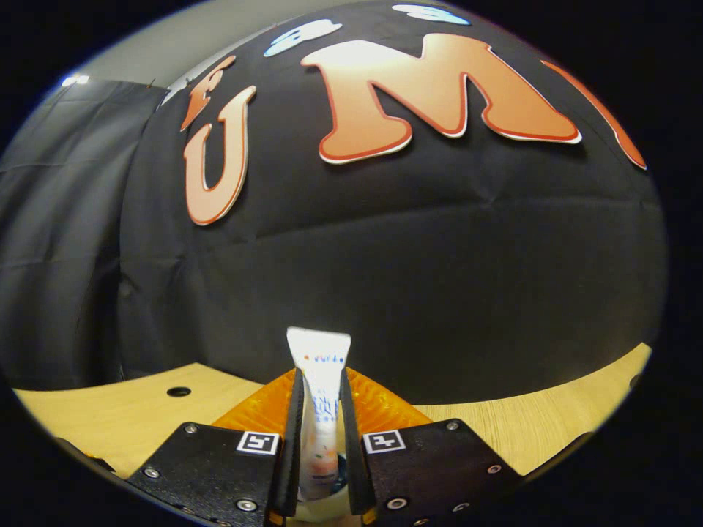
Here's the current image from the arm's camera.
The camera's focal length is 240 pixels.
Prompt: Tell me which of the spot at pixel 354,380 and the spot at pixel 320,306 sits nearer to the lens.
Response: The spot at pixel 354,380, by the look of it.

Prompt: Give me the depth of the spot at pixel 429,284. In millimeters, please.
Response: Estimated at 248 millimeters.

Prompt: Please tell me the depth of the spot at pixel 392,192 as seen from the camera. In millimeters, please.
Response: Its depth is about 248 millimeters.

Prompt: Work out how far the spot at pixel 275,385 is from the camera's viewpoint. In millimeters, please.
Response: Somewhere near 112 millimeters.

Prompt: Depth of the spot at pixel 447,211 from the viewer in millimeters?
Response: Roughly 228 millimeters.

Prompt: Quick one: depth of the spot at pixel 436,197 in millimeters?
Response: Close to 230 millimeters.

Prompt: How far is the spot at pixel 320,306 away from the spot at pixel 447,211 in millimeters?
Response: It's about 206 millimeters.

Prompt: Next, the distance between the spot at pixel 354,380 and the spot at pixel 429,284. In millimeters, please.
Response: Straight line: 159 millimeters.

